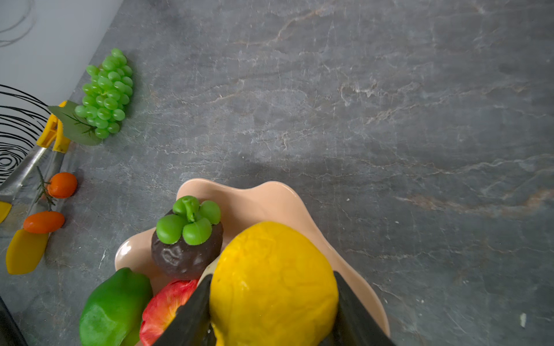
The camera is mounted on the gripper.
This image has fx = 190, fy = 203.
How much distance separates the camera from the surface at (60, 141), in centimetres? Roughly 36.8cm
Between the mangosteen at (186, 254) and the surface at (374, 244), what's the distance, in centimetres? Roughly 16.9cm
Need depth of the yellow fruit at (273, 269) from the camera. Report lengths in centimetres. Roughly 7.0cm
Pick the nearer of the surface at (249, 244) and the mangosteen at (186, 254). The surface at (249, 244)
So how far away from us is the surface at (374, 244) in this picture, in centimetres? Roughly 18.6cm
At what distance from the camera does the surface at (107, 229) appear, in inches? Roughly 11.9in
